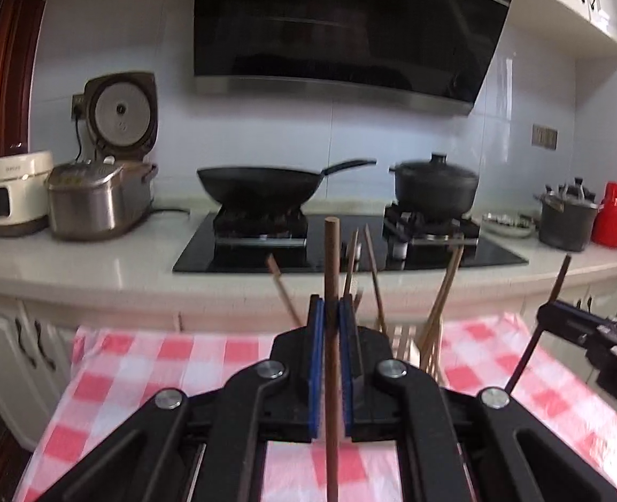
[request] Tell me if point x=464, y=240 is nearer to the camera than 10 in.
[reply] No
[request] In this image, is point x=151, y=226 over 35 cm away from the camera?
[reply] Yes
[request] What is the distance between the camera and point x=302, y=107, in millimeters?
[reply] It's about 988 mm away.
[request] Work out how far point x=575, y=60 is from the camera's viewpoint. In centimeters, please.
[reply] Estimated at 100.9 cm.
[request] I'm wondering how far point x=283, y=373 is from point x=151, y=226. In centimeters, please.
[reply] I'd say 86.0 cm.
